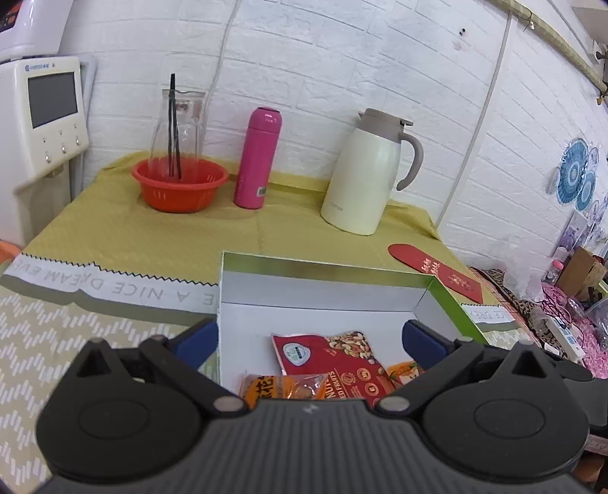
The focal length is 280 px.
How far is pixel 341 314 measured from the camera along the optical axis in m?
0.347

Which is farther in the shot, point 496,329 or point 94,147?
point 94,147

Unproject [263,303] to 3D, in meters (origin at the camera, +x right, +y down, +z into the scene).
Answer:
(-0.056, 0.057, 0.315)

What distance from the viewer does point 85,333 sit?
19.9 centimetres

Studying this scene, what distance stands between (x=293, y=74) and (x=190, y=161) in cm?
27.4

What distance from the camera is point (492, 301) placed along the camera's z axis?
1.652 feet

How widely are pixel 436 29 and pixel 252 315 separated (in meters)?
0.727

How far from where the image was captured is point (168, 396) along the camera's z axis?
0.187 feet

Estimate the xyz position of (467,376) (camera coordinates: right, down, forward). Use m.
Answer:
(0.050, 0.040, 0.076)

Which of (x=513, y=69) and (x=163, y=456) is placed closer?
(x=163, y=456)

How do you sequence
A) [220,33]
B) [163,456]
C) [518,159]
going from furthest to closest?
[518,159] > [220,33] > [163,456]

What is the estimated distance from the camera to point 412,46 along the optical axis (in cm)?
49.5

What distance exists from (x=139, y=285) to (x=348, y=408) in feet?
1.007

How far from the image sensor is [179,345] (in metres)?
0.101

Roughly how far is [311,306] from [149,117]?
51.0cm

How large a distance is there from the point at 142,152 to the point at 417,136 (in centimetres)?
64.5

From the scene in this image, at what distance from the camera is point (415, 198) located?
28.26 inches

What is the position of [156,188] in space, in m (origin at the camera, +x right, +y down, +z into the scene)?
(-0.254, -0.104, 0.399)

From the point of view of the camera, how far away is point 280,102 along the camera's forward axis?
52.8 cm

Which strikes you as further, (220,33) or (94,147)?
(94,147)

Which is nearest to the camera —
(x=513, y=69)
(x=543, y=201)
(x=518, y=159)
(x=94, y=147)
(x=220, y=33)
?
(x=220, y=33)

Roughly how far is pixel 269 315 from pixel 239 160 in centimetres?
39.8

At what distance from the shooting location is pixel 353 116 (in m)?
0.573
